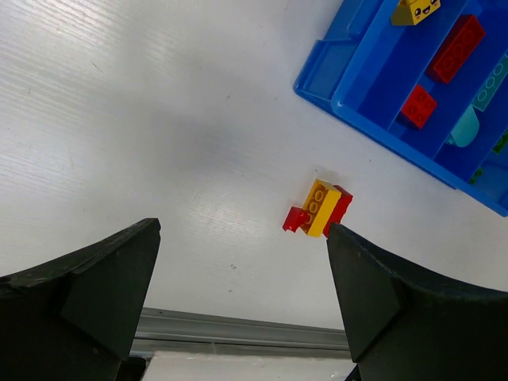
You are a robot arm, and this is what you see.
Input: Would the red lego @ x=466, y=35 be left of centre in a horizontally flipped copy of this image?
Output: Yes
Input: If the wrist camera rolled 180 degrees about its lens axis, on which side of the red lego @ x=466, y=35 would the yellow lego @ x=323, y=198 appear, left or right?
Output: Right
